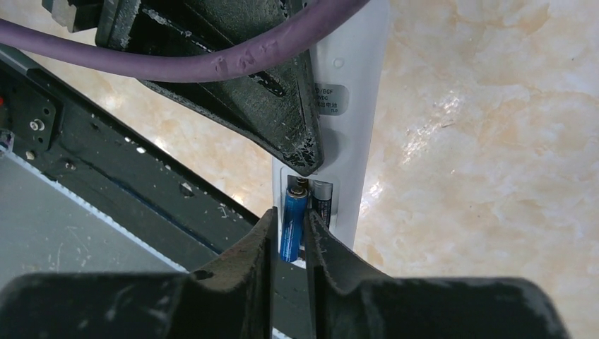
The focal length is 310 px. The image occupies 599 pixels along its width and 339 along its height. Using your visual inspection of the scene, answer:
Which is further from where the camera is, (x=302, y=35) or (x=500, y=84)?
(x=500, y=84)

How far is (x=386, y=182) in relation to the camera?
28.5cm

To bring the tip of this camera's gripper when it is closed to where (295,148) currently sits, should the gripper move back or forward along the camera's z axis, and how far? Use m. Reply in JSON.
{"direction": "back", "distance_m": 0.031}

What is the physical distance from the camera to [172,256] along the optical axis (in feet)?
1.23

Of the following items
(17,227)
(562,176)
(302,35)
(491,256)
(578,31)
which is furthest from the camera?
(17,227)

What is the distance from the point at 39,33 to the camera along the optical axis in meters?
0.09

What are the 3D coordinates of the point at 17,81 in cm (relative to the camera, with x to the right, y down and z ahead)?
(-29.8, -9.5, 31.9)

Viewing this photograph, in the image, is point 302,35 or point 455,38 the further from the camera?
point 455,38

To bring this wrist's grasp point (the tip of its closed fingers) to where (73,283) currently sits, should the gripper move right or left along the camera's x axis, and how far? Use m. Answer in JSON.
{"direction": "left", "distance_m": 0.021}

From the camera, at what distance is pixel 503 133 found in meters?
0.25

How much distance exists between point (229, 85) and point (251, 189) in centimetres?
21.9

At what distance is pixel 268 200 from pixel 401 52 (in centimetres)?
18.7

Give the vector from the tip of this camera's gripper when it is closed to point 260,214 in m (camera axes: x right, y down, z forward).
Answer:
(-0.039, 0.026, 0.181)

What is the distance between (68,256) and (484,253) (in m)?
0.52

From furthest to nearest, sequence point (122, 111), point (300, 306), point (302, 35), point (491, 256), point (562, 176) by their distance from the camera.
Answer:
point (300, 306)
point (122, 111)
point (491, 256)
point (562, 176)
point (302, 35)

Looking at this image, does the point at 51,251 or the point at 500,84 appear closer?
the point at 500,84

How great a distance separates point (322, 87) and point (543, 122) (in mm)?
223

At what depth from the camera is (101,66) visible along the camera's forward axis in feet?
0.30

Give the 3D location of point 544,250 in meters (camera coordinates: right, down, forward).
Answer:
(0.224, 0.072, 0.276)

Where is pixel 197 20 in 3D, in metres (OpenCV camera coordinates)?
(-0.032, -0.047, 0.094)

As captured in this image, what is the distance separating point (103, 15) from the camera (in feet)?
0.29

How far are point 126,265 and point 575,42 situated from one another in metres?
0.51

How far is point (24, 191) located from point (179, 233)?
8.88 inches

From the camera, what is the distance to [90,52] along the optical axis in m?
0.09

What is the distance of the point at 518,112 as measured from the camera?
0.24 metres

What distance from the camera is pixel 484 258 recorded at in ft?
0.96

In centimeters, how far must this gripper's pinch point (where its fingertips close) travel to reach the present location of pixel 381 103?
15.3
